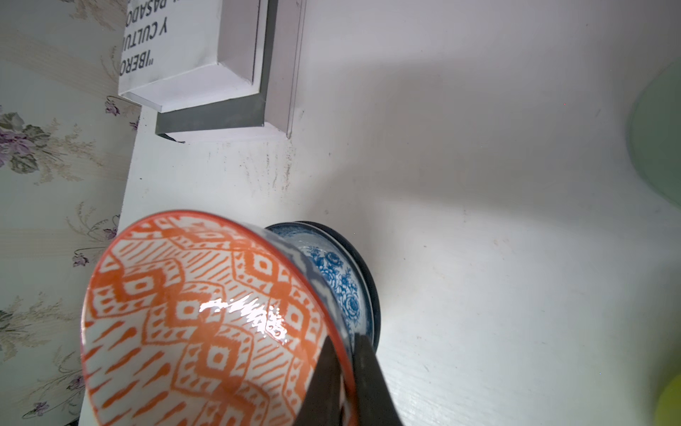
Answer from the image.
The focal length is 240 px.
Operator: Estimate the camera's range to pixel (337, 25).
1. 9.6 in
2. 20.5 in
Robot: 1
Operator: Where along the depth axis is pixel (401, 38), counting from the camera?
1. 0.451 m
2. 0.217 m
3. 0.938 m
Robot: 2
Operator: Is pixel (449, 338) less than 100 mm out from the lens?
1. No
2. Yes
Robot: 1
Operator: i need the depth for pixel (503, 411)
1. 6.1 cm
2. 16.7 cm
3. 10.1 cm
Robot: 2
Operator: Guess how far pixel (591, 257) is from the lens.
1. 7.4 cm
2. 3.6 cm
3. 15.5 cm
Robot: 3
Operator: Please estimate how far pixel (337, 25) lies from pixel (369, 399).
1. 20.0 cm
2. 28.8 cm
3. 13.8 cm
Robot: 2
